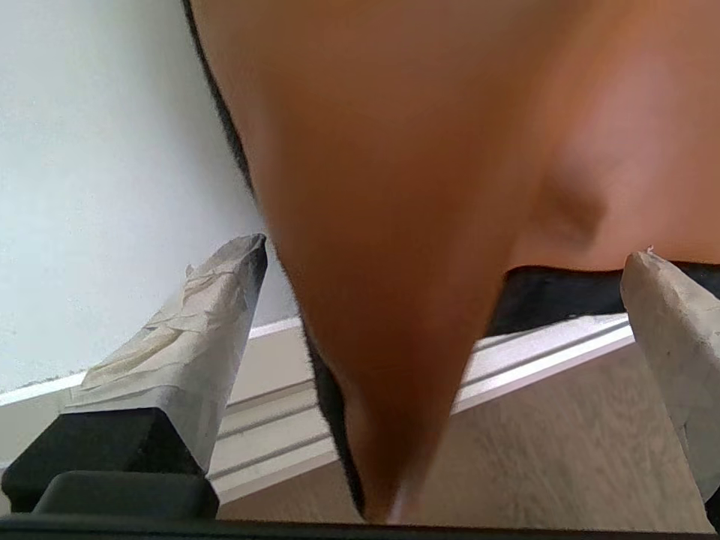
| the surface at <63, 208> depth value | 18.8 centimeters |
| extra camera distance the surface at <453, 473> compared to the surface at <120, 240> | 56.2 centimeters |
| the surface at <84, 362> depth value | 17.5 centimeters |
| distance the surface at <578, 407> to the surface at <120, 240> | 85.8 centimeters |
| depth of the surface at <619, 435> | 85.4 centimeters |
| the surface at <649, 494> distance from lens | 83.1 centimeters |
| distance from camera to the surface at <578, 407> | 84.8 centimeters |
